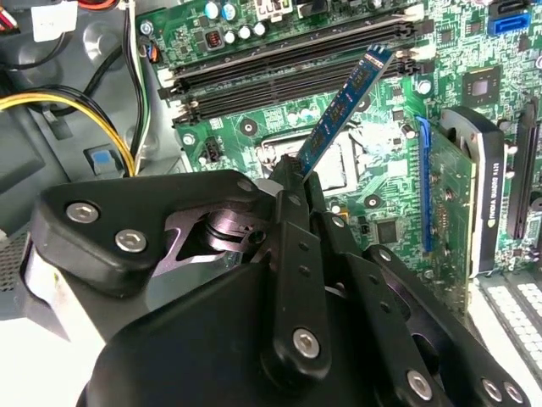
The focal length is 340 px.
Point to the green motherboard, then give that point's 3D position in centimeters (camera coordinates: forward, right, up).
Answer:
(254, 118), at (22.7, -1.0, 5.6)

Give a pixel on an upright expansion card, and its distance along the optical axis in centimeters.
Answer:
[457,195], 17.9 centimeters

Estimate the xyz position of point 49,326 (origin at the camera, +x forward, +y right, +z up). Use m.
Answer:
(0.081, -0.054, -0.031)

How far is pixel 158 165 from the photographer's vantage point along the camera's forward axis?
9.75 inches

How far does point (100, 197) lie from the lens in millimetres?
79

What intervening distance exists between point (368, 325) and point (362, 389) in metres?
0.015

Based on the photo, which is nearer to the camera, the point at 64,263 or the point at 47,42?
the point at 64,263

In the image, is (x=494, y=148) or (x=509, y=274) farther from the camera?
(x=509, y=274)

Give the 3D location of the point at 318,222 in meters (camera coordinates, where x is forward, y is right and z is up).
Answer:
(0.130, 0.019, -0.008)

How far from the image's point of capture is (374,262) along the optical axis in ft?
0.386

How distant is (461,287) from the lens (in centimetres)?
19.8

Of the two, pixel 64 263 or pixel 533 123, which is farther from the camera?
pixel 533 123

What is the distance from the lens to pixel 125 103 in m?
0.238

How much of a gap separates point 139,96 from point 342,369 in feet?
0.683

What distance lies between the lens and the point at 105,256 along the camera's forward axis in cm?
6.7

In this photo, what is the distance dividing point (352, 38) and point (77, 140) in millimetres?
211

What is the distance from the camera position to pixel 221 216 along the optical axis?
11.3 cm

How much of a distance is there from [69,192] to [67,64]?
20.1 centimetres

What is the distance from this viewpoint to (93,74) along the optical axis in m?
0.230
